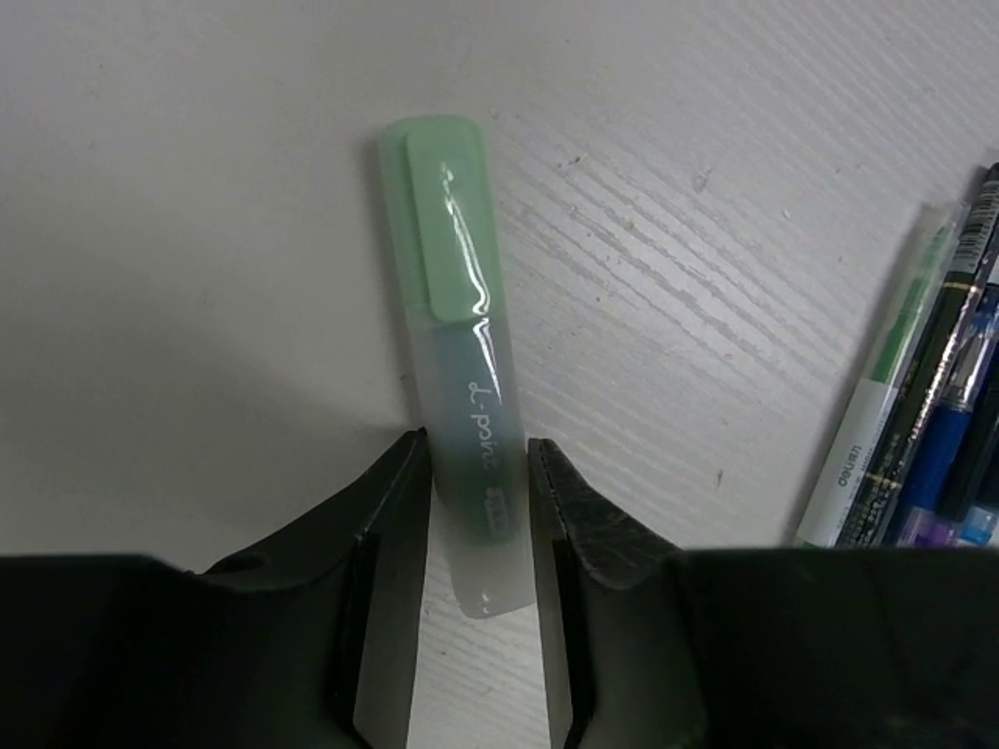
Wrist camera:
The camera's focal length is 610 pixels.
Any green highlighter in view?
Yes.
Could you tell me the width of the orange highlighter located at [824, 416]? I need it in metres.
Not in frame.
